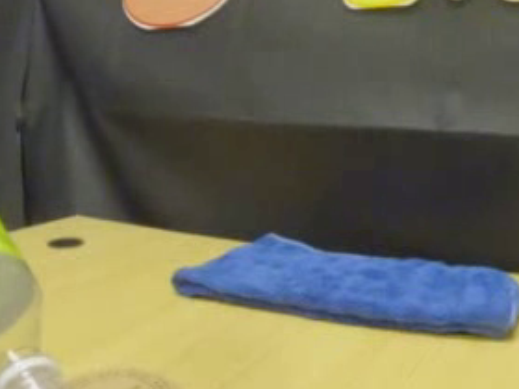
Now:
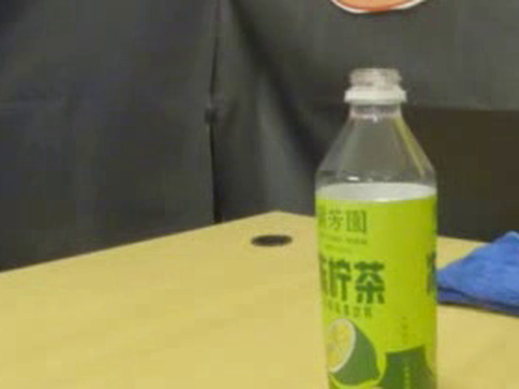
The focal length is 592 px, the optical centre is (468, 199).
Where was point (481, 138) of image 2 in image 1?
[247, 147]
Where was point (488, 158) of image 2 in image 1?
[253, 166]
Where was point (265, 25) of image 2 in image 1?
[71, 37]
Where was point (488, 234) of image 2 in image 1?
[251, 235]
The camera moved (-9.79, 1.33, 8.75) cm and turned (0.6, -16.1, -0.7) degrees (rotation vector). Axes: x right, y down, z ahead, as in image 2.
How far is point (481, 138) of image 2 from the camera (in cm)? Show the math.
Match in image 1: (247, 147)
Lens distortion: too large to triangulate
Depth by eye: about 74.7 cm
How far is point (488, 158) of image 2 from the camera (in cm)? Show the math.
Match in image 1: (253, 166)
Lens distortion: too large to triangulate
Depth by eye: about 74.7 cm
